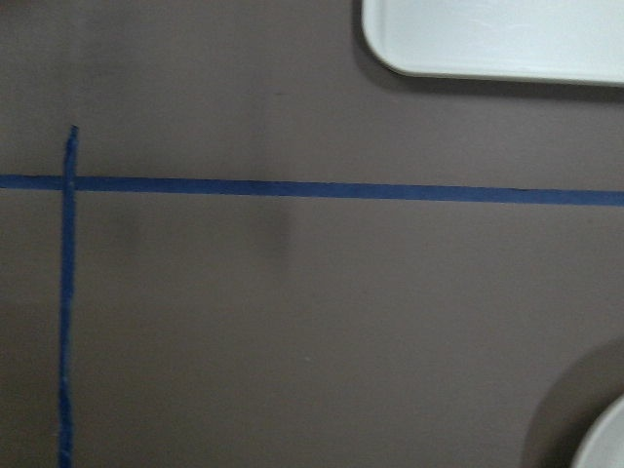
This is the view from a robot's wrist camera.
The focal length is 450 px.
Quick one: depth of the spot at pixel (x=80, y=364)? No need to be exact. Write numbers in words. thirty-one centimetres
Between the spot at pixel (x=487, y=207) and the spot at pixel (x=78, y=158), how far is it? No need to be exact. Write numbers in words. twenty-eight centimetres
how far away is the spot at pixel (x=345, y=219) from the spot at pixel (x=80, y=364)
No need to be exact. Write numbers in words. twenty centimetres
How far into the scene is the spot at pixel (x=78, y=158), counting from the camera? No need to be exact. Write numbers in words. thirty-one centimetres
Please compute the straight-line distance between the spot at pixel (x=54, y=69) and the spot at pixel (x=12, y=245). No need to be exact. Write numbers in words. thirteen centimetres
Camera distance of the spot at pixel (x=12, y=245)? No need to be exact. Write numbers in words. thirty-one centimetres
